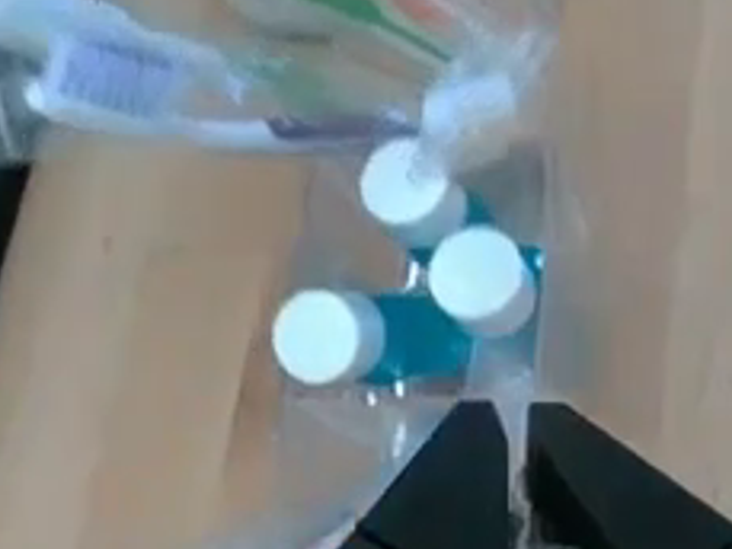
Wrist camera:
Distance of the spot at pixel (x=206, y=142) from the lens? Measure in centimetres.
23.4
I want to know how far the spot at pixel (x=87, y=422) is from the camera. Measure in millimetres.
371
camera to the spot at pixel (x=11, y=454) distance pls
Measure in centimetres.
37.8
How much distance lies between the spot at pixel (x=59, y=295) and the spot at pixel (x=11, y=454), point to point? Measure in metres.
0.060
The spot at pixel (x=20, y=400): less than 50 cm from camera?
yes
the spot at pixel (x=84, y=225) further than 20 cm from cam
yes
